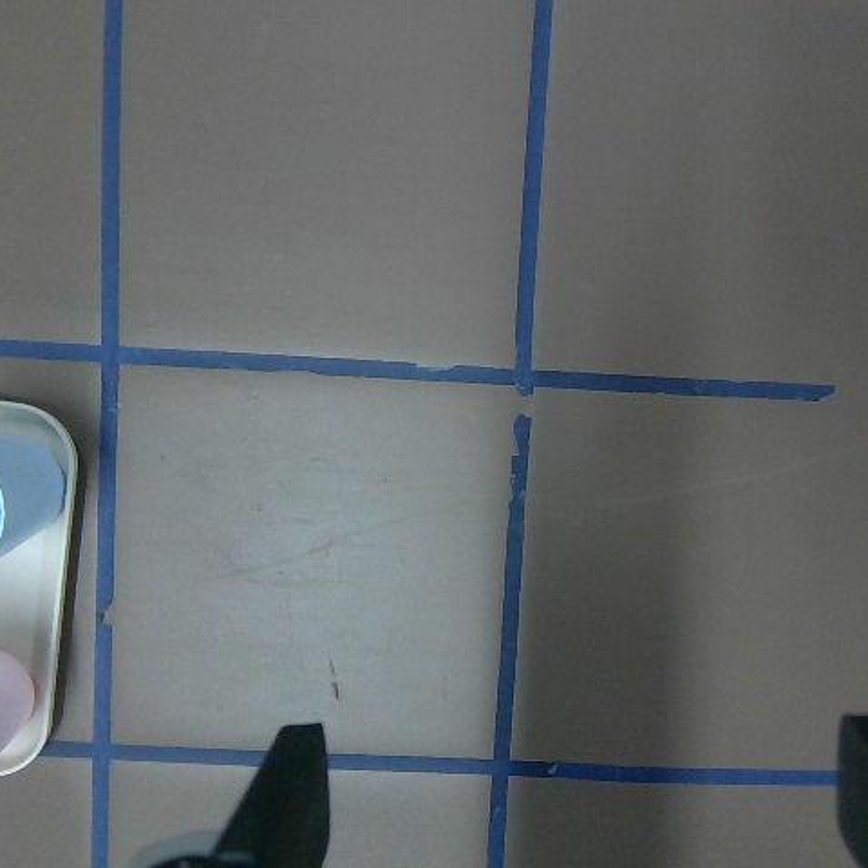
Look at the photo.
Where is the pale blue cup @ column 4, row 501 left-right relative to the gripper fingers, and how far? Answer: 0.26 meters to the left
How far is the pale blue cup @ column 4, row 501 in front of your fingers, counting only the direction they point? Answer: roughly 0.25 meters
